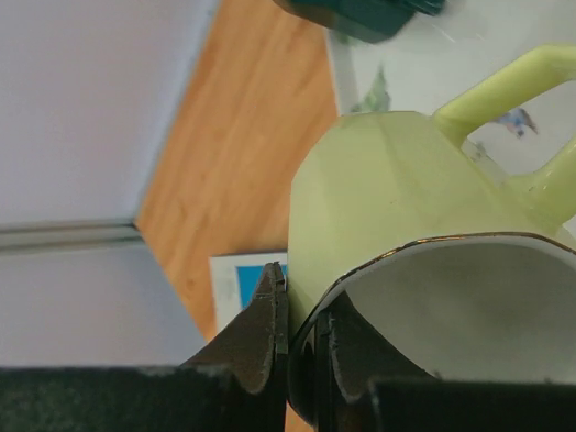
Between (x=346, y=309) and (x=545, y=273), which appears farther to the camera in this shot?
(x=545, y=273)

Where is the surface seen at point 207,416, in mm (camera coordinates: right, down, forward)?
(-6, 14, 33)

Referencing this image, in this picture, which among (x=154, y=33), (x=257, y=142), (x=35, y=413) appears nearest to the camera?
(x=35, y=413)

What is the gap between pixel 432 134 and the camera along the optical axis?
0.145m

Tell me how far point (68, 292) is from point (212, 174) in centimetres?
23.5

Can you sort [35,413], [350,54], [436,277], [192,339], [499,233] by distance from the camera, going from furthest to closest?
[192,339] → [350,54] → [436,277] → [499,233] → [35,413]

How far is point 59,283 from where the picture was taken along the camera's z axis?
599 millimetres

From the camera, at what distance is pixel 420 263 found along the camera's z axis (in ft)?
0.526

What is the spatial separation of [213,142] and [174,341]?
254mm

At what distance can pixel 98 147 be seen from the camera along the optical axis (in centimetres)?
60.4

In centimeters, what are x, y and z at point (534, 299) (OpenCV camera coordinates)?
(7.2, 2.4, 13.4)

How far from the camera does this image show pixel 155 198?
25.42 inches

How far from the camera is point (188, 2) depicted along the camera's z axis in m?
0.540

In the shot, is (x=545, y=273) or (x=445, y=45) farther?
(x=445, y=45)

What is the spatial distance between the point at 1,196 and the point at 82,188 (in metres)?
0.092

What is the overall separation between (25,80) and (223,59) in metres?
0.205

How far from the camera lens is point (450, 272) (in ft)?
0.511

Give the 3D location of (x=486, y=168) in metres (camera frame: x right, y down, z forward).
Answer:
(0.054, -0.013, 0.128)

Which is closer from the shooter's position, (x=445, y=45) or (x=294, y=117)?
(x=445, y=45)

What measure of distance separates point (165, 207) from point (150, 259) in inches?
4.26

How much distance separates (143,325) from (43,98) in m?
0.289

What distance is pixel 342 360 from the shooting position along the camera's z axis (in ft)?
0.251

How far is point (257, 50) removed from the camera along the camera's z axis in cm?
48.7
